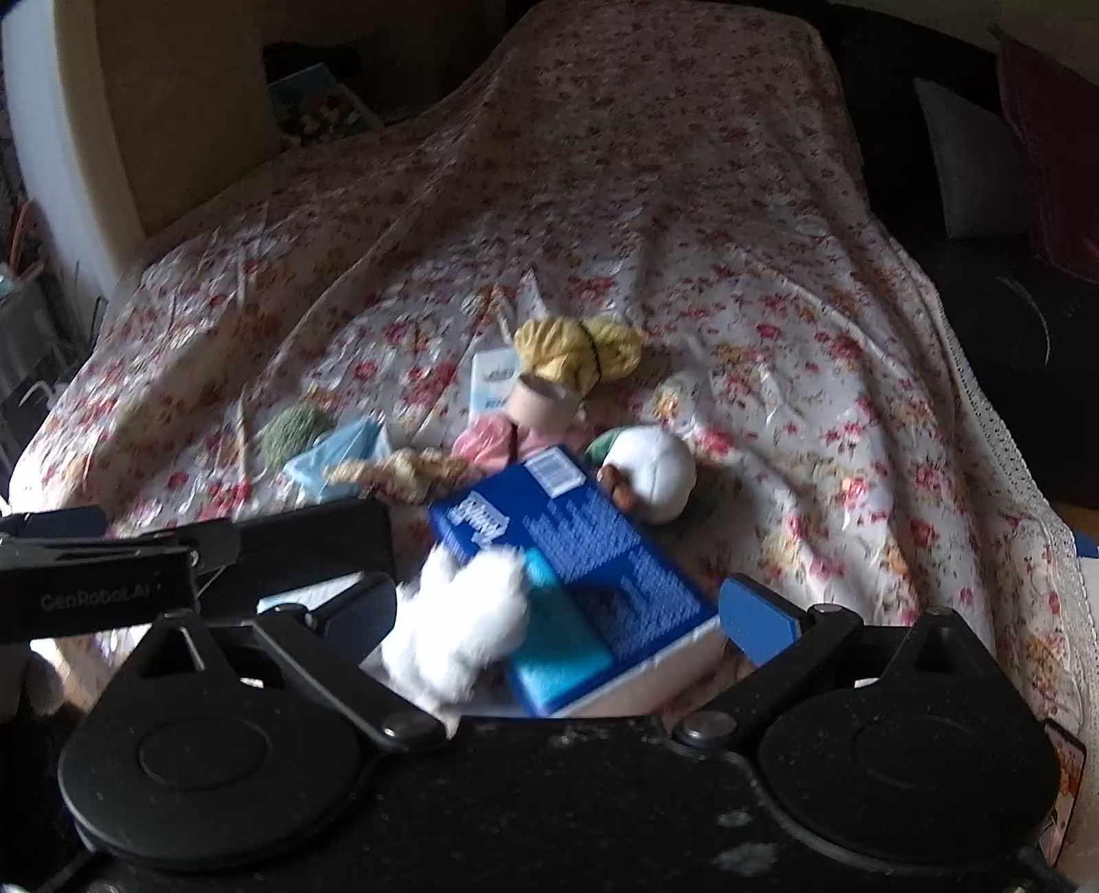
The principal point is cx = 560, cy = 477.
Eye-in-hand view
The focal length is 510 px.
<question>Estimate where the white plush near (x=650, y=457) is relative to the camera in 3D, returning x, y, z in inches with axes x forward, y left, z up.</question>
<answer>[11.1, -1.9, -0.1]</answer>
